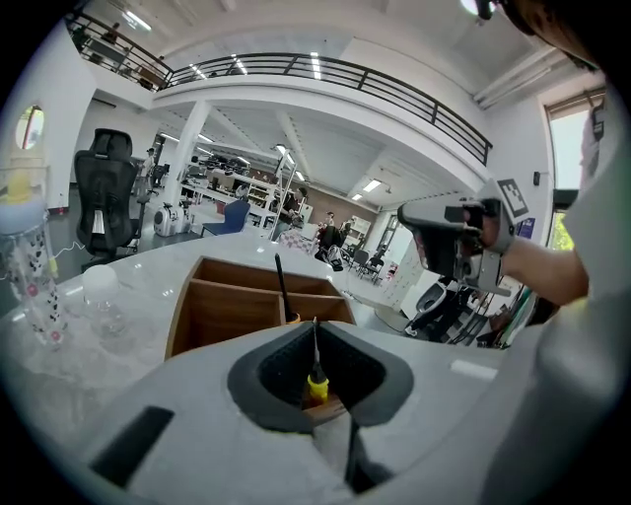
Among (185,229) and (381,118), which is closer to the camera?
(381,118)

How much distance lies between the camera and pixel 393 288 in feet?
11.106

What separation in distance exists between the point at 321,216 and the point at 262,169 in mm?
2931

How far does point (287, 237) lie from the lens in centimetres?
281.4

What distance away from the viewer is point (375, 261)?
14.287 feet

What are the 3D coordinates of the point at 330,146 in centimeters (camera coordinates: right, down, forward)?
(35.6, -239.2, 308.8)

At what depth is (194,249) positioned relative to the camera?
487 millimetres

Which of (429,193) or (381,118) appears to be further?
(429,193)

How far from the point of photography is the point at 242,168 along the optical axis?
6.948 feet

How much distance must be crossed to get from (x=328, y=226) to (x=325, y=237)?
0.818 feet

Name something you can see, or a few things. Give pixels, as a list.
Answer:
- container [223, 306]
- yellow-handled screwdriver [315, 386]

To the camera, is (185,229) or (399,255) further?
(399,255)

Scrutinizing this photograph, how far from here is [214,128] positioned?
3499 millimetres

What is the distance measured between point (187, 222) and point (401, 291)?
4.573 m

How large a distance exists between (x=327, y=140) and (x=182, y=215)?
3.187 meters

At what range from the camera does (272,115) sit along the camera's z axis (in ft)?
8.360

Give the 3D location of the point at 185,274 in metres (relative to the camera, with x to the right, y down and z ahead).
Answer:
(-0.379, 0.077, 0.351)

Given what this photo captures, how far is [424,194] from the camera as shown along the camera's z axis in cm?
343.5
